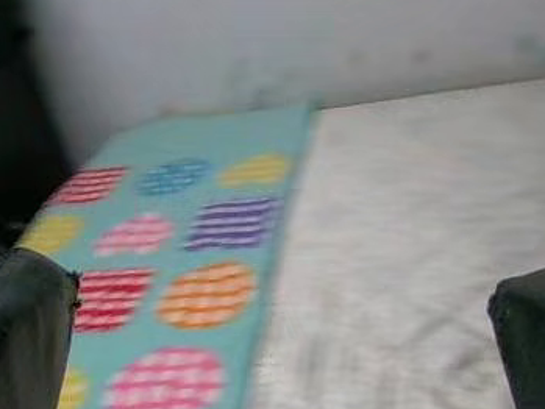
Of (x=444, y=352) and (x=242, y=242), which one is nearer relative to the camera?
(x=444, y=352)

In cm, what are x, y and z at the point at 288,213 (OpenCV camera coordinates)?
(2.1, 1.5, 93.3)

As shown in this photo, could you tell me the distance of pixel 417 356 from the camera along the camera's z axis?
0.633 m

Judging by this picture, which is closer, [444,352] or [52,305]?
[52,305]

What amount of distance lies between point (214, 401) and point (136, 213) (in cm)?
46.1

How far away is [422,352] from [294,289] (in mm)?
187

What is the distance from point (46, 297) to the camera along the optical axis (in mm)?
85

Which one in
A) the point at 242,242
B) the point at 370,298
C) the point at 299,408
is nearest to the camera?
the point at 299,408

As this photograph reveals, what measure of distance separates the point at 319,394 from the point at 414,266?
0.228 meters

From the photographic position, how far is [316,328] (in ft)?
2.288

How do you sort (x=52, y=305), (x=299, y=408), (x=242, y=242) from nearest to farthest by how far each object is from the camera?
(x=52, y=305)
(x=299, y=408)
(x=242, y=242)

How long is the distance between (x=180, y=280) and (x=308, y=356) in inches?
9.37

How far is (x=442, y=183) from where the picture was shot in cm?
92.6

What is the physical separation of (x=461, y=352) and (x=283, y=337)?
18.5 cm

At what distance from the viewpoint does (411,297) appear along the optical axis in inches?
28.27

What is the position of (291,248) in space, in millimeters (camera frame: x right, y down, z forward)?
(24, 61, 848)

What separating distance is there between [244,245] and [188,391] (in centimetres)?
27.1

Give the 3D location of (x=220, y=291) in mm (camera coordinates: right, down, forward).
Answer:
(-65, 109, 791)

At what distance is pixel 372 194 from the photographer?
36.75 inches

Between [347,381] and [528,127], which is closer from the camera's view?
[347,381]

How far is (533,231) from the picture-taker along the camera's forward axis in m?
0.789

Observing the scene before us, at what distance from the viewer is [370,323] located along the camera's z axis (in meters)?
0.689

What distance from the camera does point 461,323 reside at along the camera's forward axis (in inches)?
26.11
